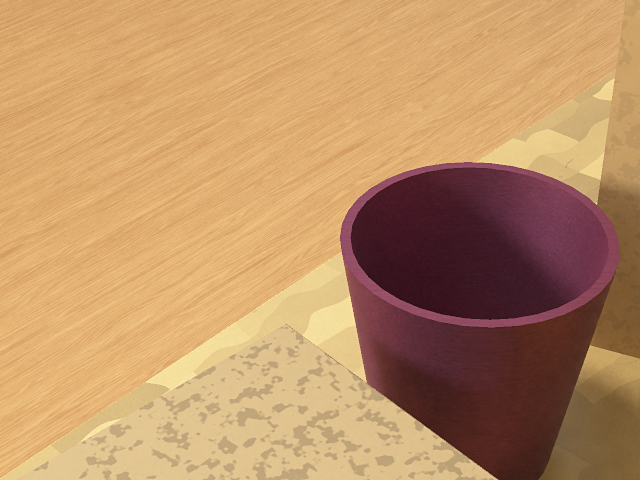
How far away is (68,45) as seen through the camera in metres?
2.15

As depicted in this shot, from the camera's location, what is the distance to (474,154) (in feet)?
6.06

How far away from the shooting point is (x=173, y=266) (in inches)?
64.53

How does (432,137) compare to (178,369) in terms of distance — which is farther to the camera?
(432,137)

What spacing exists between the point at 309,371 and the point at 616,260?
9.0 centimetres

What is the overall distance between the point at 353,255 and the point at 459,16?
6.359 feet

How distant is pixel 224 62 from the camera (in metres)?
2.10

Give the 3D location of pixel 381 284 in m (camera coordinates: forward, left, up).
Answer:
(0.376, -0.019, -0.014)

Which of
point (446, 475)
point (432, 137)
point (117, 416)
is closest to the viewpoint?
point (446, 475)

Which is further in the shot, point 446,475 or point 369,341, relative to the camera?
point 369,341

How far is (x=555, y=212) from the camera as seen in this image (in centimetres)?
36.7

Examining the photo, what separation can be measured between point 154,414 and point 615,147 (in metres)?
0.17

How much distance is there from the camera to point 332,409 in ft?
0.99

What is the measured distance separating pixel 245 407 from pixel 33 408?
1.18 metres

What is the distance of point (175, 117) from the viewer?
1951 mm

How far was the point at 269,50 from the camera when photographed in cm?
212.7

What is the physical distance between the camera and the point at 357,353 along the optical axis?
42.6 cm

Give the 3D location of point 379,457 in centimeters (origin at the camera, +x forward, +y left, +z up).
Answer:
(28.9, -1.4, -5.1)

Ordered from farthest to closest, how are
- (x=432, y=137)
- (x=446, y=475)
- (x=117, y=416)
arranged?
(x=432, y=137) → (x=117, y=416) → (x=446, y=475)

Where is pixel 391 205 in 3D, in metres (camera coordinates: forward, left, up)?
(0.369, -0.021, 0.010)

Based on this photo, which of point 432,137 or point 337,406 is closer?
point 337,406

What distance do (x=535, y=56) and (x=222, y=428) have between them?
6.134 feet

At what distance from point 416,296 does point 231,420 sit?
0.11 metres
